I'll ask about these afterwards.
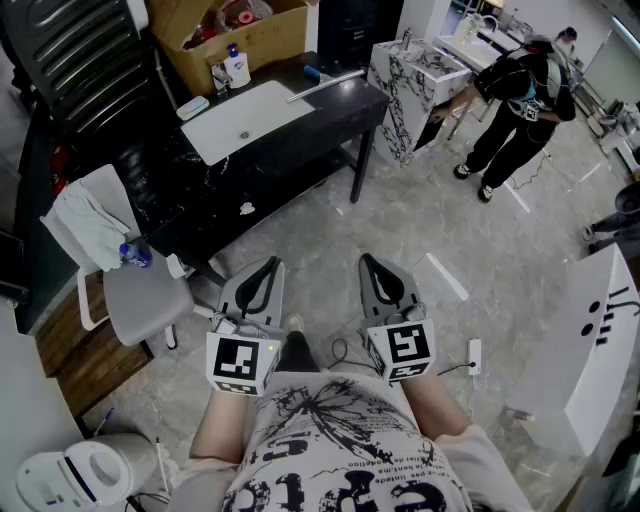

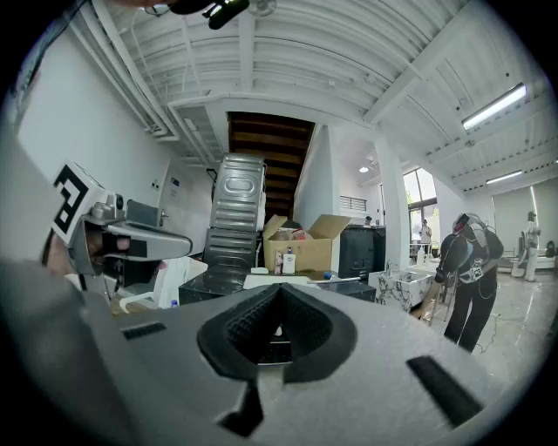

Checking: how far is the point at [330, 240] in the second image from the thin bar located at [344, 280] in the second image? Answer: 0.37 m.
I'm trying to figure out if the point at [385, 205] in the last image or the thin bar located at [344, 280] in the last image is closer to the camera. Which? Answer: The thin bar located at [344, 280] in the last image.
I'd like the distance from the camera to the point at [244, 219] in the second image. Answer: 1.25 m.
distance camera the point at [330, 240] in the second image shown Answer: 1.05 m.
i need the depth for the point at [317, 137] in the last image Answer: 1.86 m.
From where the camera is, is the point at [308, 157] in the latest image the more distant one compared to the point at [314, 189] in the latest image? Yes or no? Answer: Yes.
